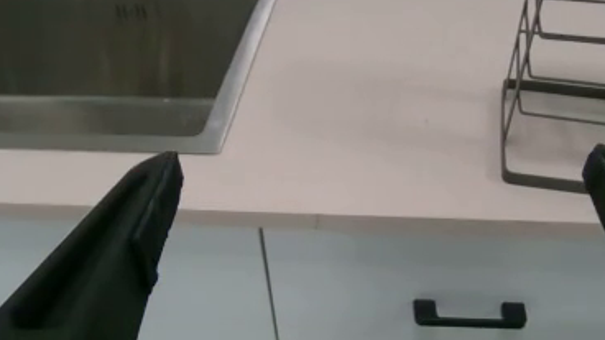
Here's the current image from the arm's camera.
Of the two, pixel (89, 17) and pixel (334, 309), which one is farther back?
pixel (89, 17)
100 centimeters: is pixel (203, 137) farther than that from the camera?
No.
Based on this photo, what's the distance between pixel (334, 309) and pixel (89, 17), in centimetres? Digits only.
53.8
